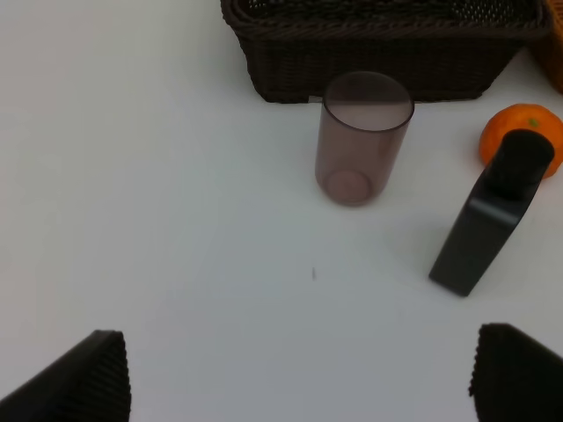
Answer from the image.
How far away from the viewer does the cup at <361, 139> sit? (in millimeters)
385 millimeters
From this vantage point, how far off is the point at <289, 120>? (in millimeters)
519 millimeters
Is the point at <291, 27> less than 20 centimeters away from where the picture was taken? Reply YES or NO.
NO
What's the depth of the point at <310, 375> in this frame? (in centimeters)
37 centimeters
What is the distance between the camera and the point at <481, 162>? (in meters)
0.50 meters
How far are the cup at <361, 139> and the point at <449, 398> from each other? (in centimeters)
19 centimeters
